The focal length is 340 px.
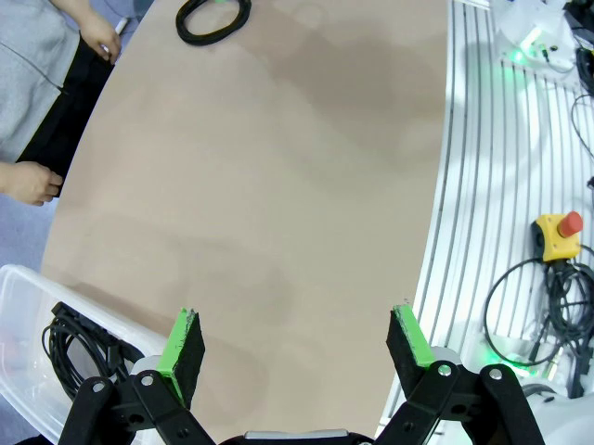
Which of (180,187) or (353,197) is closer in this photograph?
(353,197)

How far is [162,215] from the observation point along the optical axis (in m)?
0.462

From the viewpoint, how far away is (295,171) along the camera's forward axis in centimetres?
44.8

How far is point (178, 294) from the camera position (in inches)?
17.14

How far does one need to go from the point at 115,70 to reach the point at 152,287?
1.408ft

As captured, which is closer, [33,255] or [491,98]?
[491,98]

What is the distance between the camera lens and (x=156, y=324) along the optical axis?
1.414 feet

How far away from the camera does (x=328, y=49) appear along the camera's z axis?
482 mm

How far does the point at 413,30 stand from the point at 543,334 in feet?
1.877

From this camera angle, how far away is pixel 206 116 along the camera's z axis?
19.07 inches

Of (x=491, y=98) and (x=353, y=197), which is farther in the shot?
(x=491, y=98)

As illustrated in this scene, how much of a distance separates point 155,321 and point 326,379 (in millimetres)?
246

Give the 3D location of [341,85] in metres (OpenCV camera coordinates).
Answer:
(0.066, -0.210, 0.465)

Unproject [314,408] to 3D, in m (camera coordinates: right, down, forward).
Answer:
(0.022, 0.228, 0.384)

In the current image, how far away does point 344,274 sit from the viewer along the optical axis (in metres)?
0.413

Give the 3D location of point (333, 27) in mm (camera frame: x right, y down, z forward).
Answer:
(62, -334, 490)

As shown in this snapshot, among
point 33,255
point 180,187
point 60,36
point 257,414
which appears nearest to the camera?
point 257,414

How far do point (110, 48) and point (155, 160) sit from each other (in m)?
0.470

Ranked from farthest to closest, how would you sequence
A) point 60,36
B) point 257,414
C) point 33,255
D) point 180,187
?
point 33,255 → point 60,36 → point 180,187 → point 257,414

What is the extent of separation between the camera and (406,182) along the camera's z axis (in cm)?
42.5

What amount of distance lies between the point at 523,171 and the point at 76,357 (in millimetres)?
863

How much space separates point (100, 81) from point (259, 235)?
2.019ft

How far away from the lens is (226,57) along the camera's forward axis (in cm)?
50.3
